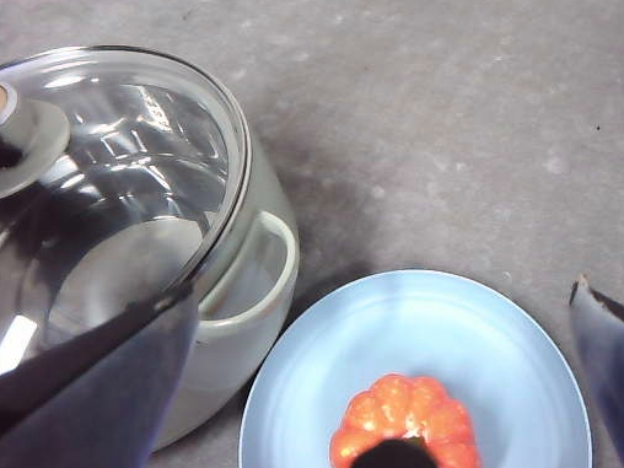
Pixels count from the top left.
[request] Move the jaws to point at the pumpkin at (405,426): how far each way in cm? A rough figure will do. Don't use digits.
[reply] Right: one centimetre and down: fourteen centimetres
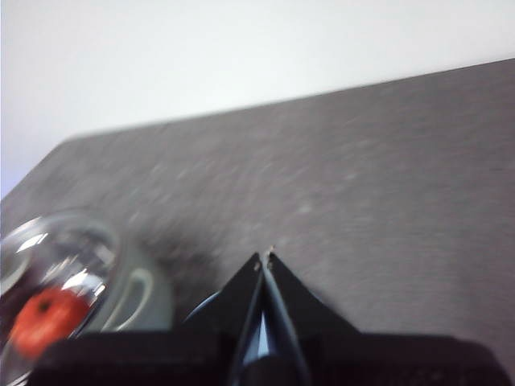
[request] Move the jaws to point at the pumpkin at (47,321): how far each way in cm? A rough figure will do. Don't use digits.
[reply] Left: twenty-three centimetres and down: nineteen centimetres
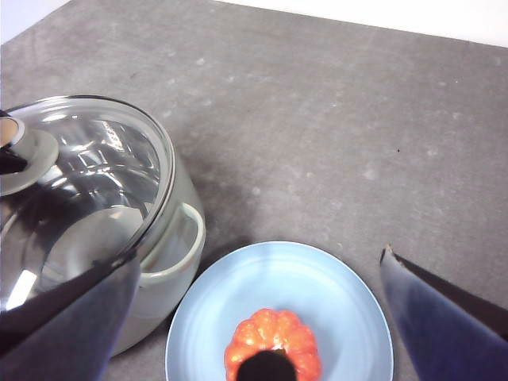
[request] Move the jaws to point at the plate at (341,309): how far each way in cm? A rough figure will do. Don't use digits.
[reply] Right: eight centimetres and down: sixteen centimetres
